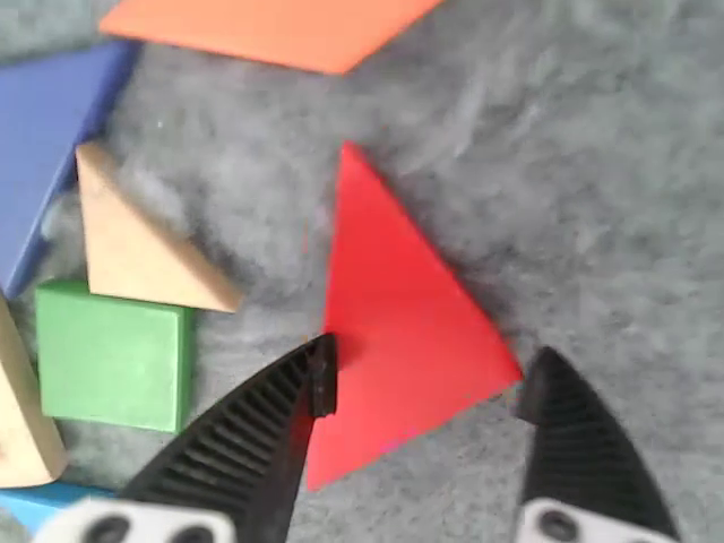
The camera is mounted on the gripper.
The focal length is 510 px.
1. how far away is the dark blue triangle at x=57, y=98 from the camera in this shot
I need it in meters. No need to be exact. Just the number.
0.11
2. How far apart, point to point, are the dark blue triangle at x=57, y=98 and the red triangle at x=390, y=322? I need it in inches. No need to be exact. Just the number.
3
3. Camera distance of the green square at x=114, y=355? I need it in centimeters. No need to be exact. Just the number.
13
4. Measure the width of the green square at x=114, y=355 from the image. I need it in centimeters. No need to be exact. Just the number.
4
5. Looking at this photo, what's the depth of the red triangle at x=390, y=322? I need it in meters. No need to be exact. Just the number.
0.12
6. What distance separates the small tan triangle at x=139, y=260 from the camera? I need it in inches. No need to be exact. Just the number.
5
